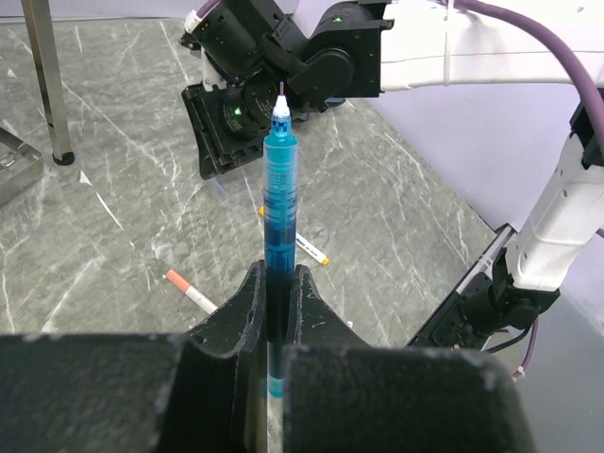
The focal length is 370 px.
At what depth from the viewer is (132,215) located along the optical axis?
453mm

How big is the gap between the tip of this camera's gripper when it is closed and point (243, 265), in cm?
33.6

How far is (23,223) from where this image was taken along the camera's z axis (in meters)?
0.397

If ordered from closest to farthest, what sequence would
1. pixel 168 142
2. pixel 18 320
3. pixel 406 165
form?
pixel 18 320 → pixel 168 142 → pixel 406 165

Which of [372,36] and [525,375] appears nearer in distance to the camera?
[372,36]

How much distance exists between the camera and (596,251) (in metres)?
0.684

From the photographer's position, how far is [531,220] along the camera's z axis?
42.3cm

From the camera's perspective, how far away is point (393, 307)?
0.538 meters

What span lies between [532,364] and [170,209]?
60.1 cm

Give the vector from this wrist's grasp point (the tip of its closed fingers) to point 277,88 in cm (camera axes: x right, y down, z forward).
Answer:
(-1.5, -14.5, 18.5)

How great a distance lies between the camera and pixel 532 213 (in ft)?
1.385

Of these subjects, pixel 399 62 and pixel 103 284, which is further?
pixel 103 284

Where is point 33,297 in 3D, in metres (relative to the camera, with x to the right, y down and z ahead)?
(-0.266, 0.069, 0.364)

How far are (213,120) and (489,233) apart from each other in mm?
592

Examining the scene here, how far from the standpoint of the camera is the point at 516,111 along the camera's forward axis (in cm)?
67.9

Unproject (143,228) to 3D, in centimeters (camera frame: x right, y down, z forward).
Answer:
(-19.2, 0.0, 45.0)

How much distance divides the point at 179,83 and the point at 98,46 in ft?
0.441

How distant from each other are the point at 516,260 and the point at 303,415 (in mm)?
501

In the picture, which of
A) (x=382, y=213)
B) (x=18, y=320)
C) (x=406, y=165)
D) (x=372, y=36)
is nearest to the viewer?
(x=372, y=36)

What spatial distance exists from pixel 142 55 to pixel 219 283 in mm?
426

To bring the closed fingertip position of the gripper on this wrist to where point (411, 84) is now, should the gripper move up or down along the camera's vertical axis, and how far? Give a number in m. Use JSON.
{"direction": "up", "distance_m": 0.135}

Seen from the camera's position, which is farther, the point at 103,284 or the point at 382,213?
the point at 382,213

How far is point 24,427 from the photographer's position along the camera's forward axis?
0.029 metres

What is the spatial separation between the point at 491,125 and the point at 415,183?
0.610 feet

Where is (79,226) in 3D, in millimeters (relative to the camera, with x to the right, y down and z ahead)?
(-253, -2, 419)

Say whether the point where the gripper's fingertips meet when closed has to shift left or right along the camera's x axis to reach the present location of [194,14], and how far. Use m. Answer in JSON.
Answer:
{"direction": "left", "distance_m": 0.084}

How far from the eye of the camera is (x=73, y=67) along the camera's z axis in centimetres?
54.1
